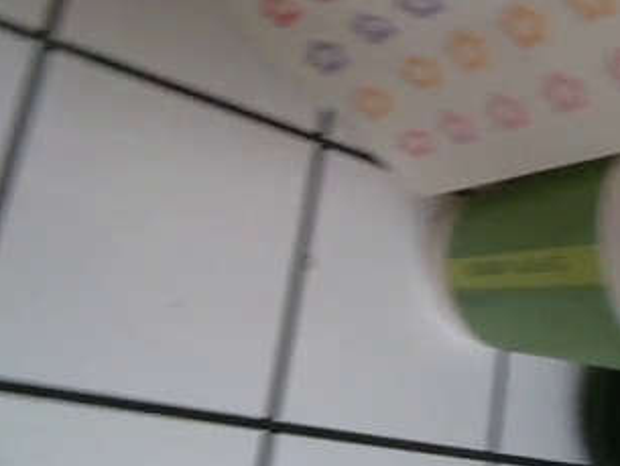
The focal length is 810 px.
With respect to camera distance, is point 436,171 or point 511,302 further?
point 436,171

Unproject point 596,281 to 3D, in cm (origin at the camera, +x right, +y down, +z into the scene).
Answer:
(8.3, 1.4, 22.9)

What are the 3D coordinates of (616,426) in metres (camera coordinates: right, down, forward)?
(0.123, 0.077, 0.320)

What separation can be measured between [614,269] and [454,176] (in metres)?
0.080

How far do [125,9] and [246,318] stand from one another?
10.8 centimetres

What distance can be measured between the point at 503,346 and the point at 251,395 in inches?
3.70

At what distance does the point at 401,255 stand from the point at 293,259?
4.7 centimetres

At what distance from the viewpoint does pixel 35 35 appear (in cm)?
24.4

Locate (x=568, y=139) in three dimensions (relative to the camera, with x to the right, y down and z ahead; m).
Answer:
(0.078, -0.028, 0.237)

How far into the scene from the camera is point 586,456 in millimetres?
344

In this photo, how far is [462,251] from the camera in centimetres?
29.0

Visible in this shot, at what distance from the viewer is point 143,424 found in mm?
250

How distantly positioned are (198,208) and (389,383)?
96 mm

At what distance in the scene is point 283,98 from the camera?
28.5cm

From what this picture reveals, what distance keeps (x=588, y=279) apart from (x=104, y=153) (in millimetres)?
150

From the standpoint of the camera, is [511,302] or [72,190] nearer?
[72,190]

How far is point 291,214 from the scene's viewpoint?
0.282m

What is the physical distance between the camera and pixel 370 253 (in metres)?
0.298

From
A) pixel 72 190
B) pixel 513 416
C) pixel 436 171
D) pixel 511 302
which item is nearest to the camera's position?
pixel 72 190

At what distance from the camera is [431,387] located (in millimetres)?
306

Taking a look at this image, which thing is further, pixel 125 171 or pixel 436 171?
pixel 436 171

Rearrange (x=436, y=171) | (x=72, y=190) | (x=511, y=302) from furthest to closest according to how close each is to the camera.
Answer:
(x=436, y=171), (x=511, y=302), (x=72, y=190)

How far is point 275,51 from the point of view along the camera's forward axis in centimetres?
28.0
